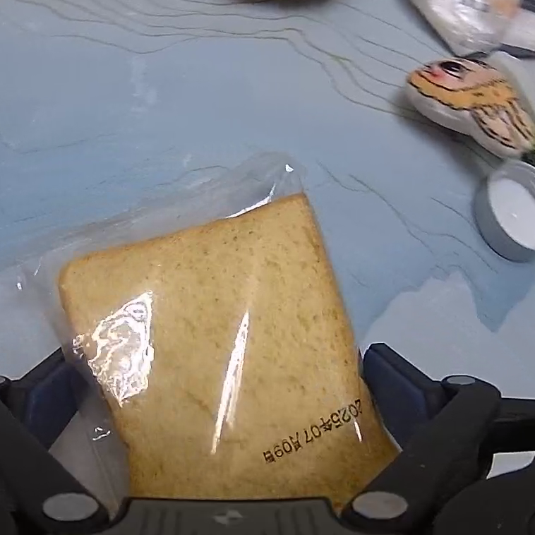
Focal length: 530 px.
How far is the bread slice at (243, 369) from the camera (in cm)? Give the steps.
Actual span ≈ 6.9 cm
Opposite edges: (113, 414), (351, 332)
Apparent span = √((351 - 113)² + (414 - 332)²) = 252 px
Depth = focal length × actual span / apparent span = 530 × 6.9 / 252 = 14.5 cm
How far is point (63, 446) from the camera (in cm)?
14.6
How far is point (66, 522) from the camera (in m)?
0.058
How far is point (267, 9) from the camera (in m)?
0.234
